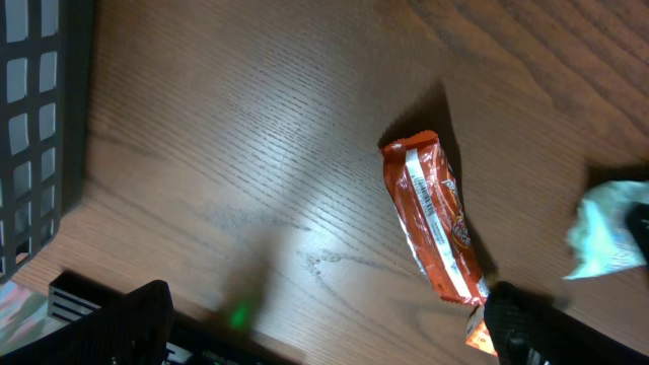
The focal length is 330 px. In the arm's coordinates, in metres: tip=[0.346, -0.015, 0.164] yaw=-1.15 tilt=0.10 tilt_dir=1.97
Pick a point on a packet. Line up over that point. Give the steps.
Packet: at (418, 172)
Spot straight below the gripper: (350, 126)
Offset right in the image ≈ 0.050 m
Offset up in the image ≈ -0.022 m
Image right, in the arm's axes = (cos(yaw), sin(yaw)) = (cos(-1.15), sin(-1.15)) = (0.408, -0.913)
Image up, in the arm's axes = (-sin(yaw), cos(yaw)) = (0.913, 0.408)
Move = offset right × image right + offset up × image up = 0.050 × (0.408, -0.913) + (-0.022) × (0.913, 0.408) = (0.000, -0.055) m
New position = tip + move = (0.346, -0.015) + (0.000, -0.055) = (0.346, -0.070) m
Length of the move = √(0.000² + (-0.055)²) = 0.055 m
Lined up to begin with (within 0.02 m)? 0.055 ≥ 0.02, so no
